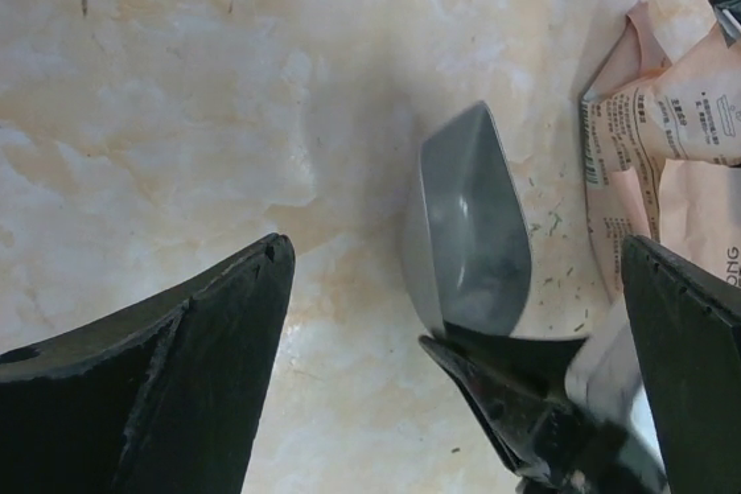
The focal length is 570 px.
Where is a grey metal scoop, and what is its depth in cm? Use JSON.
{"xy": [468, 252], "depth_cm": 32.9}
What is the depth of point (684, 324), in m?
0.110
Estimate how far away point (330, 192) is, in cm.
29.9
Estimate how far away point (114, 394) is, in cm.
7.1
